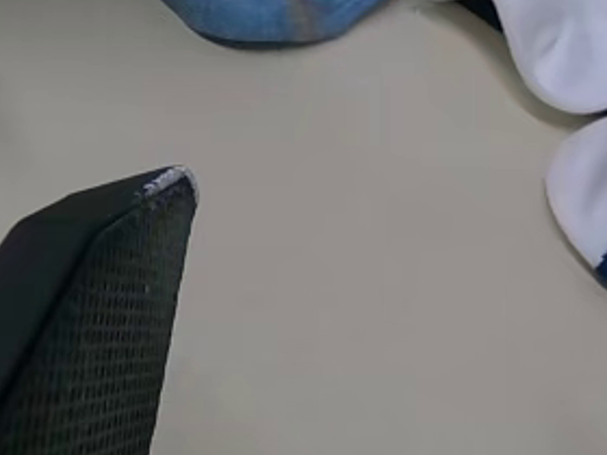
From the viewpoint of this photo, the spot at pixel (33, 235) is 0.079 m away.
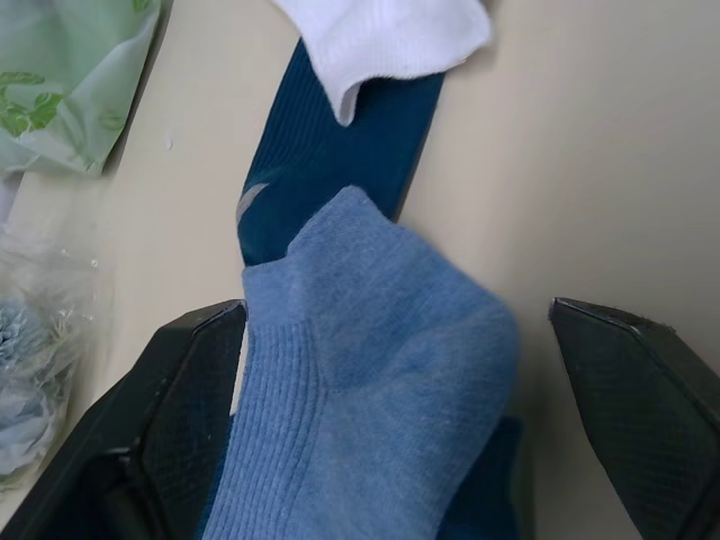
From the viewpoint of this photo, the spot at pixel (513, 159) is 0.119 m away.
